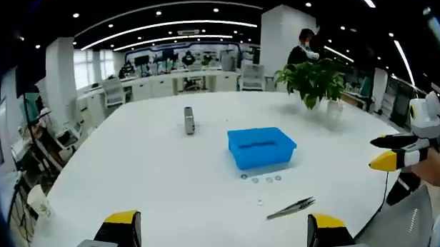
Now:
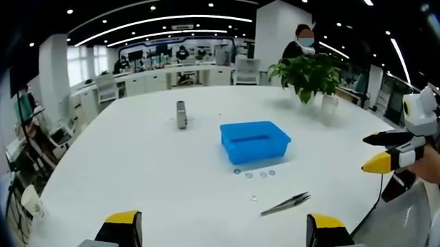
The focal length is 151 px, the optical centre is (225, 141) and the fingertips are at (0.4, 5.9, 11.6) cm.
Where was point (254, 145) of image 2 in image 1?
[261, 151]
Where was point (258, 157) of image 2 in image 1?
[265, 162]
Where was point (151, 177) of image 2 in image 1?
[157, 181]
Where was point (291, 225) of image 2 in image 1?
[295, 229]
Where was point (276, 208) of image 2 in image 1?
[281, 212]
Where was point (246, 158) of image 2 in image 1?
[253, 163]
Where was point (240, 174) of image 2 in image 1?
[246, 179]
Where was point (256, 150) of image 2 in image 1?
[263, 156]
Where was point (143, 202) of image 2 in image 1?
[147, 205]
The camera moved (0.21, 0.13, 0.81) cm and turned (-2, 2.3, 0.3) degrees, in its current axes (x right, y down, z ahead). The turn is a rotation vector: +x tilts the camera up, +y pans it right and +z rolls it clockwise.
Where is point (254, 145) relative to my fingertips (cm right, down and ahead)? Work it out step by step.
Same point in image 1: (261, 151)
Lens distortion: small
Without the rotation = (261, 151) rotated by (2, -2.3, -0.3) degrees = (255, 145)
Parallax in x = 255 - 254 = 1 px, too small to triangulate
Depth by eye: about 34.0 cm
Right of the camera = (x - centre x) * depth / focal length = (254 - 225) * 34.0 / 151 = 6.5 cm
Down from the camera = (y - centre y) * depth / focal length = (145 - 141) * 34.0 / 151 = 0.9 cm
From the fingertips = (right, down, depth) - fingertips = (6.5, 0.9, 34.0) - (0.4, 5.9, 11.6) = (6.1, -5.0, 22.4) cm
Between the fingers? no
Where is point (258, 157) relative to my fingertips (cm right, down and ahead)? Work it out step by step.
Same point in image 1: (265, 162)
Lens distortion: small
Without the rotation = (265, 162) rotated by (2, -2.3, -0.3) degrees = (259, 156)
Parallax in x = 259 - 258 = 1 px, too small to triangulate
Depth by eye: about 36.9 cm
Right of the camera: about 8.2 cm
Down from the camera: about 4.0 cm
From the fingertips = (right, down, depth) - fingertips = (8.2, 4.0, 36.9) - (0.4, 5.9, 11.6) = (7.8, -1.9, 25.3) cm
Between the fingers? no
